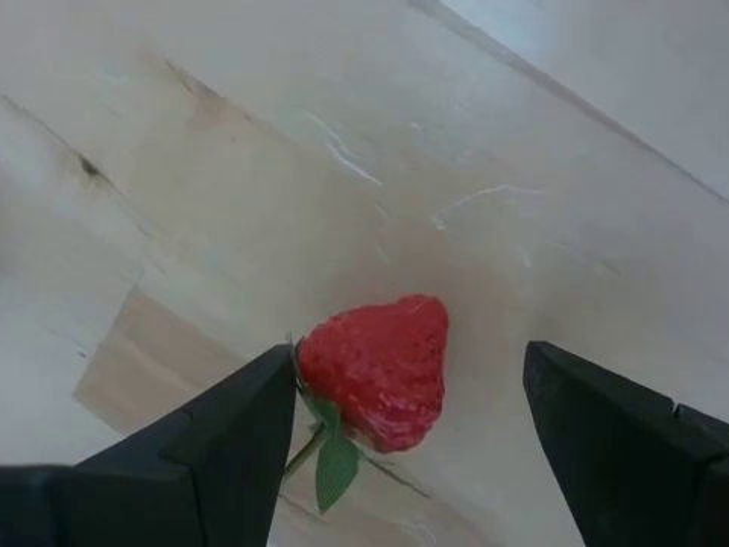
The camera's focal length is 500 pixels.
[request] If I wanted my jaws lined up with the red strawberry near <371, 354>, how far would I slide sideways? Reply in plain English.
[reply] Measured sideways from the fingers, the position of the red strawberry near <371, 354> is 9 millimetres to the left.
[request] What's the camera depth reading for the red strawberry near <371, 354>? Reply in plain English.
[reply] As far as I can tell, the red strawberry near <371, 354> is 96 millimetres from the camera.
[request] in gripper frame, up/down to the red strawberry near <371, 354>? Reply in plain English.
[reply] To line the gripper up with the red strawberry near <371, 354> in its own frame, it must move 7 millimetres up.
